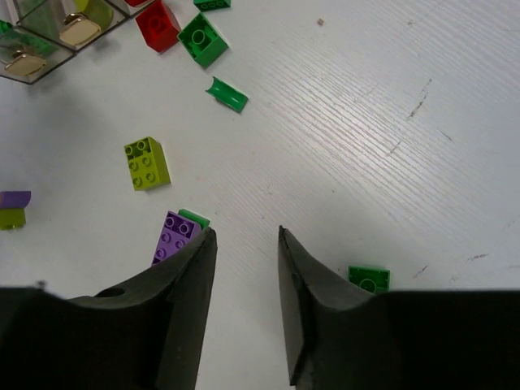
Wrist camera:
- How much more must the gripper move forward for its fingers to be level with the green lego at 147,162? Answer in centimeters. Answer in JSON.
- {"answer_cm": 14.1}
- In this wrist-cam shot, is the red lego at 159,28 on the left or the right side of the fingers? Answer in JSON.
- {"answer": "left"}
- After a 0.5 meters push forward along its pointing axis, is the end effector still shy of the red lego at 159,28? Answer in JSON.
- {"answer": false}
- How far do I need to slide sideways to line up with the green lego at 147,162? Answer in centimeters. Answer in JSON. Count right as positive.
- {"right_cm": -10.5}
